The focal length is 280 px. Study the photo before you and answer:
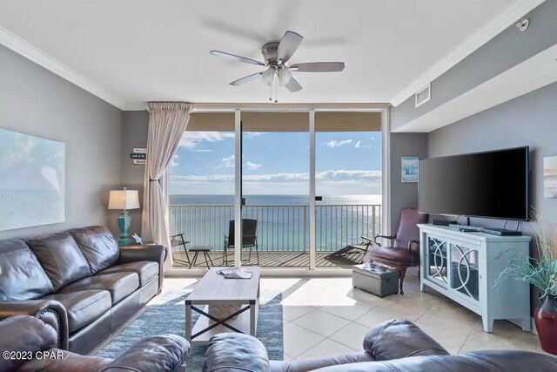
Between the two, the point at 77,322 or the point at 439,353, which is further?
the point at 77,322

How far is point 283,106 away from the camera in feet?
13.9

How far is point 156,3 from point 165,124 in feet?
7.83

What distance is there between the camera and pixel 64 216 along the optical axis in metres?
3.06

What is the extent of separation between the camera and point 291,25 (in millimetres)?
2197

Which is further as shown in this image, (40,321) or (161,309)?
(161,309)

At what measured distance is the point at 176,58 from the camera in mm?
2756

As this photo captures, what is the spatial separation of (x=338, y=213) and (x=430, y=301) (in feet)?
6.72

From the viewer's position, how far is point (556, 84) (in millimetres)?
2320

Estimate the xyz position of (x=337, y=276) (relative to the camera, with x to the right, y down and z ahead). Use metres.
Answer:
(0.89, 1.38, 4.21)

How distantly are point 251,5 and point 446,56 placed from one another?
1.94 meters

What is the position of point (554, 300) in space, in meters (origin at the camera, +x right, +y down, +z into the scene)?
(2.17, 0.90, 2.17)

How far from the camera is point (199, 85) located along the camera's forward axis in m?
3.47

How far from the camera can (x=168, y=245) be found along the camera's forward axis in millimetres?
4129

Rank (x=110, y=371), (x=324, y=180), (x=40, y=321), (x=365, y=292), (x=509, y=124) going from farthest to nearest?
1. (x=324, y=180)
2. (x=365, y=292)
3. (x=509, y=124)
4. (x=40, y=321)
5. (x=110, y=371)

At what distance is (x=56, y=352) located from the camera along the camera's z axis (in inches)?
50.8

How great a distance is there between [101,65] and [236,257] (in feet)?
9.78

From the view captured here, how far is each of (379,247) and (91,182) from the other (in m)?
3.94

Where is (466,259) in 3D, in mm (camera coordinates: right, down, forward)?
(1922, 746, 2824)

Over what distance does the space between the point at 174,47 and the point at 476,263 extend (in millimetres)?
3536

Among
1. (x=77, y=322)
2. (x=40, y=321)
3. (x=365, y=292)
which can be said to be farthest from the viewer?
(x=365, y=292)

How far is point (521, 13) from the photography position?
189 centimetres
